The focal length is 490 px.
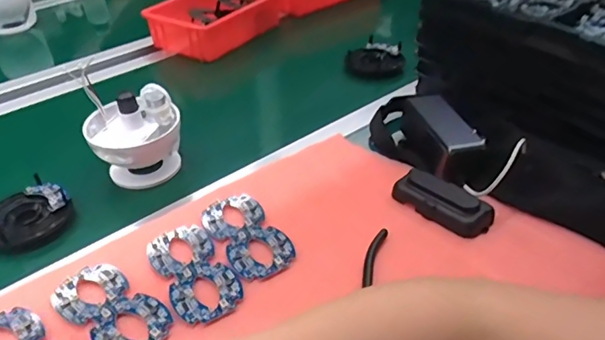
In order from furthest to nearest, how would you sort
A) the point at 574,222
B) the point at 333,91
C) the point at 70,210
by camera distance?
1. the point at 333,91
2. the point at 70,210
3. the point at 574,222

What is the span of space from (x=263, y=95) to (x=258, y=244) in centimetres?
84.7

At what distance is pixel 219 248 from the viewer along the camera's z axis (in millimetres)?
516

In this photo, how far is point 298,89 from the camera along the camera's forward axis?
121.7cm

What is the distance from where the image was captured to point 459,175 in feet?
1.89

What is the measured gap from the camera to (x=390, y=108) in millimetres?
753

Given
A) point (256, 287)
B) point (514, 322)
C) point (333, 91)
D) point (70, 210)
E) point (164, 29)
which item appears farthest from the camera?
point (333, 91)

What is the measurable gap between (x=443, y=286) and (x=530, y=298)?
0.172 feet

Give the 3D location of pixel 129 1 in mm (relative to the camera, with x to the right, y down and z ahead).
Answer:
(-578, -562, 1635)

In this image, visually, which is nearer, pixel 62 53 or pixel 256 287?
pixel 256 287

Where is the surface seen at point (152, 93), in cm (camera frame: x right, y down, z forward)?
(-19.5, -9.9, 63.5)

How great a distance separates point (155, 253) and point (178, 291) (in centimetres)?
6.1

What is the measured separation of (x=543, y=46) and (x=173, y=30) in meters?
0.64

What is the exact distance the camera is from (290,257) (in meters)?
0.50

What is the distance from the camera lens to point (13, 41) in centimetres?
116.3

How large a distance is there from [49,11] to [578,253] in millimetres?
1391

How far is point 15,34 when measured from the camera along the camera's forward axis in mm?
1153

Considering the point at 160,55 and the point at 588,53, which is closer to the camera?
the point at 588,53

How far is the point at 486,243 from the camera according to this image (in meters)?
0.53

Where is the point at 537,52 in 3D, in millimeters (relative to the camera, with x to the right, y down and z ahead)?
(294, -148, 635)

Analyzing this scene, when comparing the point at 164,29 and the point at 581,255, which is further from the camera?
the point at 164,29

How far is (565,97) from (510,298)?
1.223 feet

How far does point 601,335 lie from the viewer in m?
0.27
